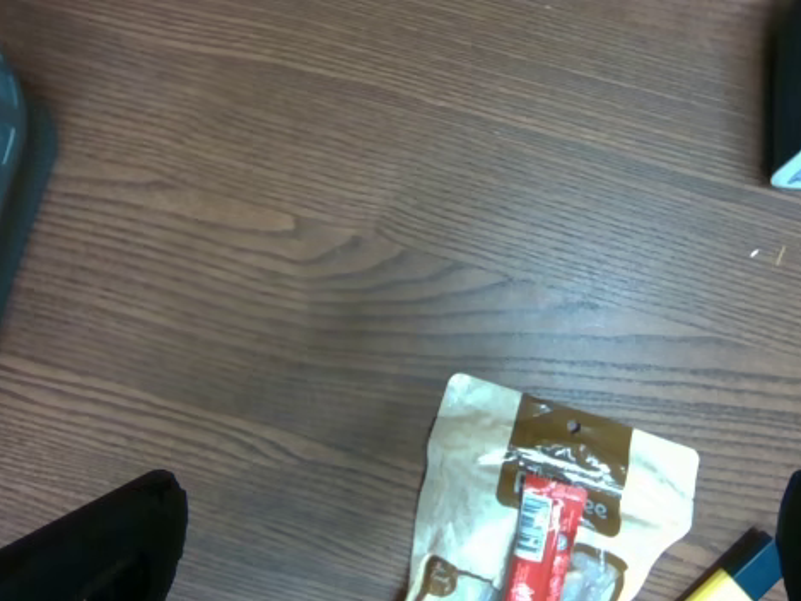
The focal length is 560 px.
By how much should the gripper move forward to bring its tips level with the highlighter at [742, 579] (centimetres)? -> 14.3 cm.
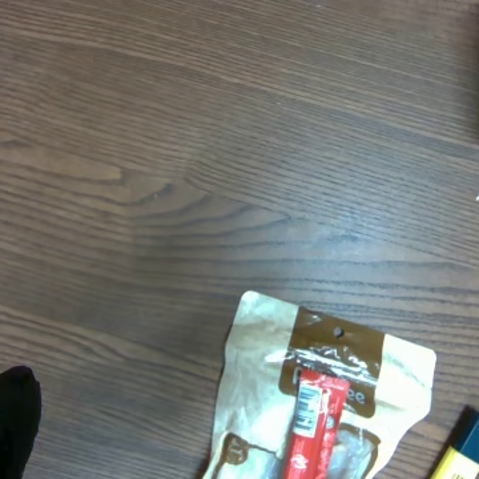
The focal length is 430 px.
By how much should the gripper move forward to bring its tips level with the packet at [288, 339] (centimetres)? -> 18.8 cm.
